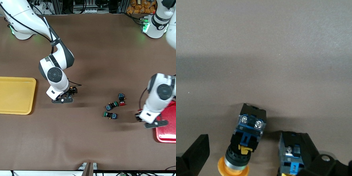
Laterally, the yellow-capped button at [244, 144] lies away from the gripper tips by 10 millimetres to the left.
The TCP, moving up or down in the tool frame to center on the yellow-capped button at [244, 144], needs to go 3 millimetres down.
